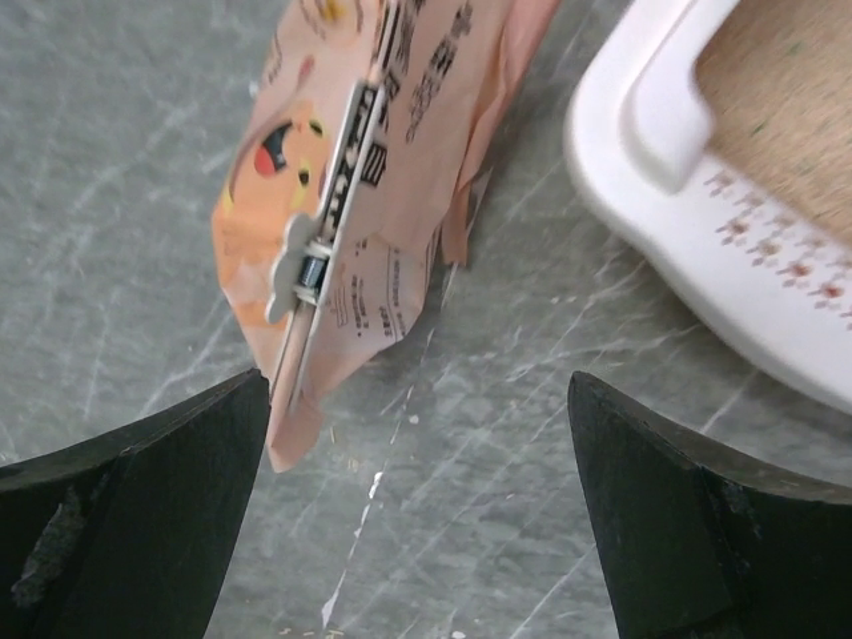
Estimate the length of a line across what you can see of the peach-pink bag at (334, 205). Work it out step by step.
True size ≈ 14.3 cm
Edge pixels: (232, 168), (466, 253)
Size in pixels = sqrt((466 - 232)^2 + (253 - 168)^2) = 249 px
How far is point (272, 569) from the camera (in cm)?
35.2
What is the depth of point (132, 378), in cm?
36.8
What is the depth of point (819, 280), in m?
0.226
